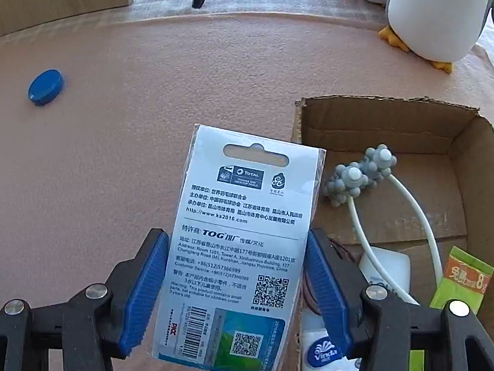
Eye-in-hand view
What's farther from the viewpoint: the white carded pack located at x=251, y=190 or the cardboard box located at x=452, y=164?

cardboard box

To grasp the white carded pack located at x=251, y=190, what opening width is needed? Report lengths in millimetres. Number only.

54

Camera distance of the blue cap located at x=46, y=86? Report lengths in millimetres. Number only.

297

